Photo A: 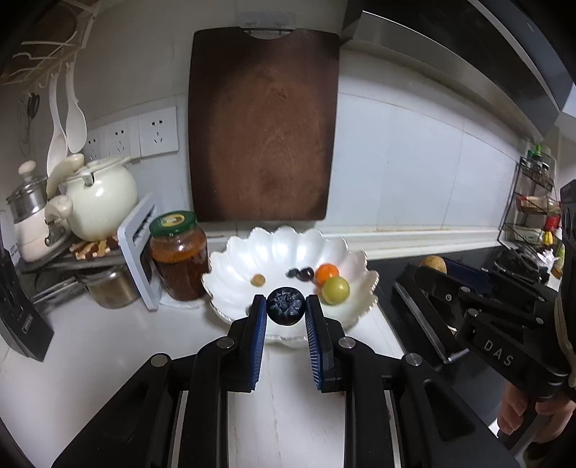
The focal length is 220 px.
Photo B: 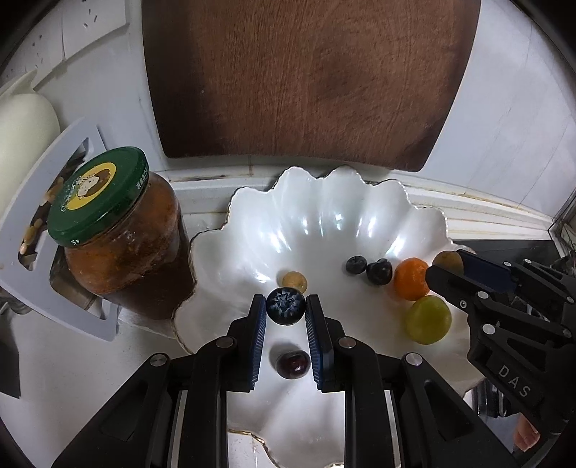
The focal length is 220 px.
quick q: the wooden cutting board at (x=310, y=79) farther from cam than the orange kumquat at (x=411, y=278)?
no
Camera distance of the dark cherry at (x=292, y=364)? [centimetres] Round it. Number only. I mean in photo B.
15
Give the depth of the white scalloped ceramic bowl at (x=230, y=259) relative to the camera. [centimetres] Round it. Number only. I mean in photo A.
40
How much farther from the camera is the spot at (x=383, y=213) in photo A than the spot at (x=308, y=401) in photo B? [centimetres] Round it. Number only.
35
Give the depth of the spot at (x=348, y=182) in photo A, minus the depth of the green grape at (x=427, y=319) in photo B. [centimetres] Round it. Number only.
29
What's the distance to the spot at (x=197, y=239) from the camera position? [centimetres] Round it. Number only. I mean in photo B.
16
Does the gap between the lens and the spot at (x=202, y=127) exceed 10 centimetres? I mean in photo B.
yes
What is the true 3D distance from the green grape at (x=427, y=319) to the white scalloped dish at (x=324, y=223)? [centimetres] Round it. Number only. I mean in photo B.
15
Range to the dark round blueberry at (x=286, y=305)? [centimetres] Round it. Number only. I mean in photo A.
12
